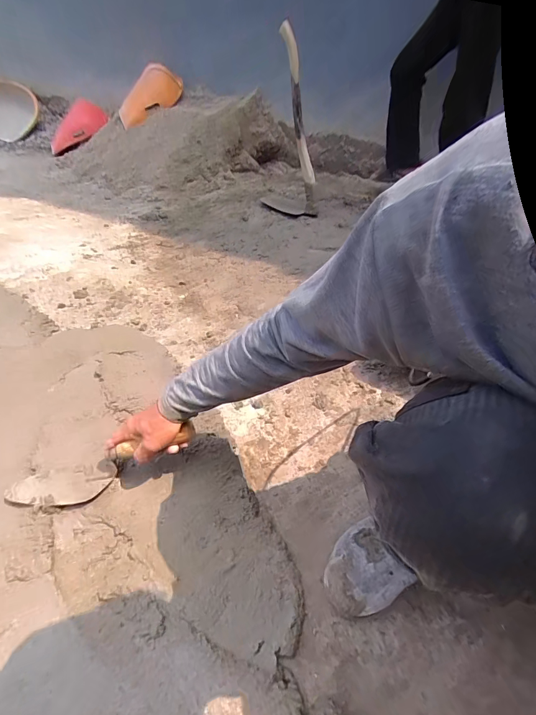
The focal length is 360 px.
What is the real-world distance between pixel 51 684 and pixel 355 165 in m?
2.453

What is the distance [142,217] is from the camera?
1569 millimetres

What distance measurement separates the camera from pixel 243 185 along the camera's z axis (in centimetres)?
202.1

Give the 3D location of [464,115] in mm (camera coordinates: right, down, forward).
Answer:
(836, -1032, 1515)

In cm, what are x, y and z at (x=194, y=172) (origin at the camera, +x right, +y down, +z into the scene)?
(-40.2, -100.8, 193.9)

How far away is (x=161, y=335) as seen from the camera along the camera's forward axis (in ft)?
2.900

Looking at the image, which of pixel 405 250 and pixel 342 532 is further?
pixel 342 532

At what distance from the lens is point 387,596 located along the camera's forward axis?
46.0cm

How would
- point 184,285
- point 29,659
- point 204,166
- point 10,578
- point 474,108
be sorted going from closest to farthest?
point 29,659 < point 10,578 < point 184,285 < point 474,108 < point 204,166

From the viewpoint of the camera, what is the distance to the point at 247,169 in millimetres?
2162

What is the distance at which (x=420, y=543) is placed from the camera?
0.672ft

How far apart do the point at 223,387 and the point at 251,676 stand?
0.339 metres

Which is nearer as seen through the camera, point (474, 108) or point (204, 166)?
point (474, 108)

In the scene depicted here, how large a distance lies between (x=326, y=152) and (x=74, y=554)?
2.264 meters

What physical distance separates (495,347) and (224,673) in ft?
1.519

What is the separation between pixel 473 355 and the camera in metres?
0.219

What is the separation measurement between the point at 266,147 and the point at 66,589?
7.905ft

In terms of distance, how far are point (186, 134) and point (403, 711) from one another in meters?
2.275

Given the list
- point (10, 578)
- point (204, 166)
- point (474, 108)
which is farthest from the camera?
point (204, 166)

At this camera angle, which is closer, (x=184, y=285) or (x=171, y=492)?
(x=171, y=492)

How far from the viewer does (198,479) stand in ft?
1.943

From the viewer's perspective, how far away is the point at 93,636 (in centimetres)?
42.3

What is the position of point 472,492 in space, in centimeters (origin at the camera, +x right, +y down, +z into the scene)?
(10.6, 7.0, 18.4)
